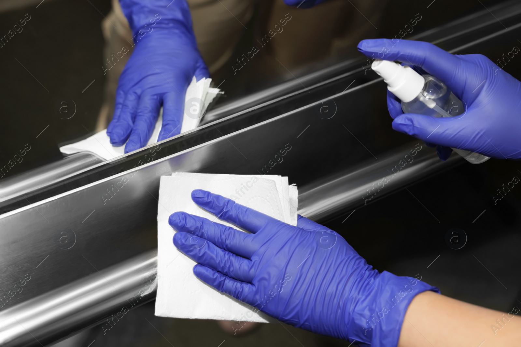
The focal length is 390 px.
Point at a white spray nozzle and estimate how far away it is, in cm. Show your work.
Pixel: (400, 79)
Edge pixels: (373, 61), (419, 93)
Size in pixels = √((419 - 373)² + (93 - 61)²) = 56 px
Physical size ≈ 4.8 cm
Depth = focal length · physical size / size in pixels = 390 · 4.8 / 56 = 33.4 cm
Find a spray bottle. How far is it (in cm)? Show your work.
Pixel: (423, 97)
Edge pixels: (376, 60), (489, 157)
Size in pixels = √((489 - 376)² + (157 - 60)²) = 149 px
Physical size ≈ 14.4 cm
Depth = focal length · physical size / size in pixels = 390 · 14.4 / 149 = 37.7 cm
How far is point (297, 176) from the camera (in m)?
0.436
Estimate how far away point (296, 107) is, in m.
0.445
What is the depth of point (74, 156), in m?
0.455
